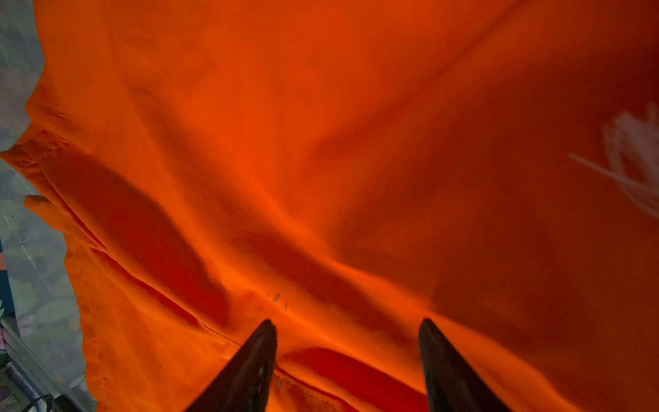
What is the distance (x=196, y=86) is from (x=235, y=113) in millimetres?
29

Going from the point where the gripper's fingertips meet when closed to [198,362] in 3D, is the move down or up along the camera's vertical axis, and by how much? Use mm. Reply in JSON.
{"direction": "down", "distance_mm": 67}

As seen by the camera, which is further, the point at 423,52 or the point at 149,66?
the point at 149,66

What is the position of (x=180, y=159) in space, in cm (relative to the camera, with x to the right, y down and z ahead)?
(-9.3, -2.1, 13.0)

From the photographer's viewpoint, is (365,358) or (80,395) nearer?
(365,358)

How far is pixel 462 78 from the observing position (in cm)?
8.5

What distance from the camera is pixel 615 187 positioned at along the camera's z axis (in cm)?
7.7

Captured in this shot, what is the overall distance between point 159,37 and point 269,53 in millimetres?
73

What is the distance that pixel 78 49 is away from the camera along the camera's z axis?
14.4cm

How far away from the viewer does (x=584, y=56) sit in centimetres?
7.4

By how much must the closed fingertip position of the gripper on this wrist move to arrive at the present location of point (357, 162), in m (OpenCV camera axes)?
(0.007, -0.066, 0.009)

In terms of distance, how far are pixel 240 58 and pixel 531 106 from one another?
0.410 ft

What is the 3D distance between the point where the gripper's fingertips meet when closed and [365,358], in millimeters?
47

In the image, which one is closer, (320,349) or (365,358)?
(365,358)

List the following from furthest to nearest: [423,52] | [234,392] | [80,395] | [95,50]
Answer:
1. [80,395]
2. [95,50]
3. [423,52]
4. [234,392]

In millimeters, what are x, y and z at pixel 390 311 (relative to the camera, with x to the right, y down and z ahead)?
(23, 54, 119)

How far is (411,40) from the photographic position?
88 mm

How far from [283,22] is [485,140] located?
0.315ft

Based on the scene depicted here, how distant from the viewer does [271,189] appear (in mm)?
118

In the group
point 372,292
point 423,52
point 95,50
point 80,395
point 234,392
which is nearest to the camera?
point 234,392

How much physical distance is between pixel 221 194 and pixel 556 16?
155 mm

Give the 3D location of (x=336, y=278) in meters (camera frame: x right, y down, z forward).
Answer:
(-0.004, 0.041, 0.126)

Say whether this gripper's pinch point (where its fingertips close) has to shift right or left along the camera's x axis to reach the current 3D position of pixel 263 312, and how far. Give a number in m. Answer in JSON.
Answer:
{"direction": "left", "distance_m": 0.050}

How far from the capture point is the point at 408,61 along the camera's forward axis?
0.090 meters

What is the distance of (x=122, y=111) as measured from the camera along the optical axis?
0.466ft

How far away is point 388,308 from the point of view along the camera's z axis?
11.8cm

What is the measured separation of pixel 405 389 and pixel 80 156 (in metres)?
0.250
